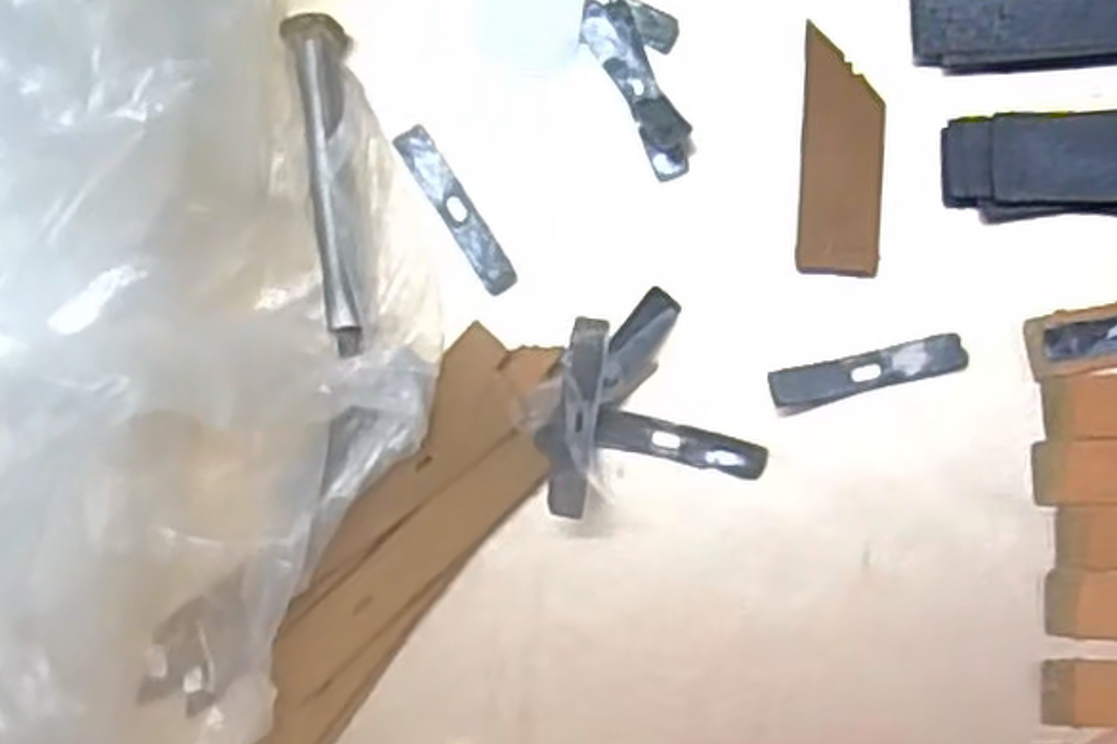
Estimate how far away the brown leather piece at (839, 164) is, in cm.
33.5
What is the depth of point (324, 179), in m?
0.335
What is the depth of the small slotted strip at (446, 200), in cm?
34.4
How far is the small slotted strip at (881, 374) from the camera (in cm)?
32.7
